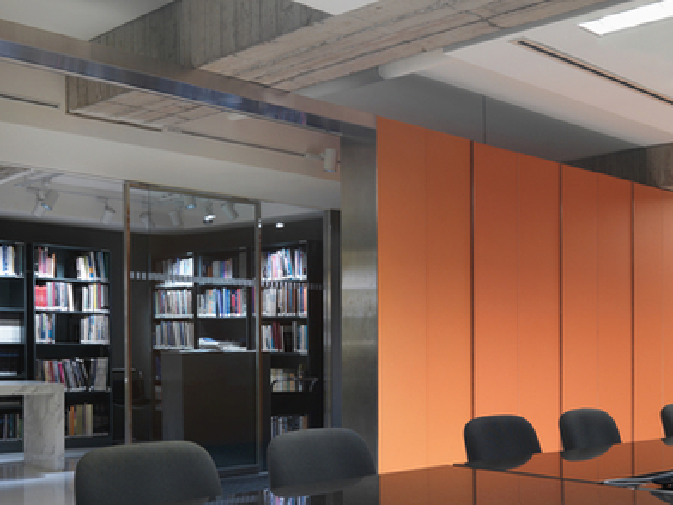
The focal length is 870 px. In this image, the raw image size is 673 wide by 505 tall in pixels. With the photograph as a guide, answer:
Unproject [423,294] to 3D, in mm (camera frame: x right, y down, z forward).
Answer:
(618, 299, 6112)

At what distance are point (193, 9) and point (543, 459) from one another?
3.14 m

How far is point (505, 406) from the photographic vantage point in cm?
664

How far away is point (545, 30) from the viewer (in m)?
4.28

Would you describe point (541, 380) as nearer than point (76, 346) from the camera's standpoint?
Yes

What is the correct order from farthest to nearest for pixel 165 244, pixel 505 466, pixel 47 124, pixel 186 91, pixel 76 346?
pixel 76 346
pixel 165 244
pixel 47 124
pixel 186 91
pixel 505 466

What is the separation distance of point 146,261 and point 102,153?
1088mm

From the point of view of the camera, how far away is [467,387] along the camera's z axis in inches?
250

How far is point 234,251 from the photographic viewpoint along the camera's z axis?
26.9 ft

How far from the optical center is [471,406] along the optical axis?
6369mm

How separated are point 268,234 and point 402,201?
459cm

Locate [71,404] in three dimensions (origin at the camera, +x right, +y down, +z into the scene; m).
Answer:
(-3.21, 1.87, 10.96)

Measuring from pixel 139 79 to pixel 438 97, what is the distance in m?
2.88

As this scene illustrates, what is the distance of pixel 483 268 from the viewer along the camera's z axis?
658cm

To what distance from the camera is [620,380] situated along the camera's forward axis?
25.5ft

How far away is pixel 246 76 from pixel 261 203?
453 cm

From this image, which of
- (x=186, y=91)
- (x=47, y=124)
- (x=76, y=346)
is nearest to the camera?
(x=186, y=91)

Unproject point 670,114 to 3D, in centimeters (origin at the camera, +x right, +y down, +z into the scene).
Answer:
(232, -97, 587)

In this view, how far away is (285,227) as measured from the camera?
1039 cm

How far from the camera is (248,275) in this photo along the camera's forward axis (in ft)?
27.2

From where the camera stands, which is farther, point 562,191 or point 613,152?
point 613,152

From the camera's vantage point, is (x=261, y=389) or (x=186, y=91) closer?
(x=186, y=91)

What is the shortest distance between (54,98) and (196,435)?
3.17 meters
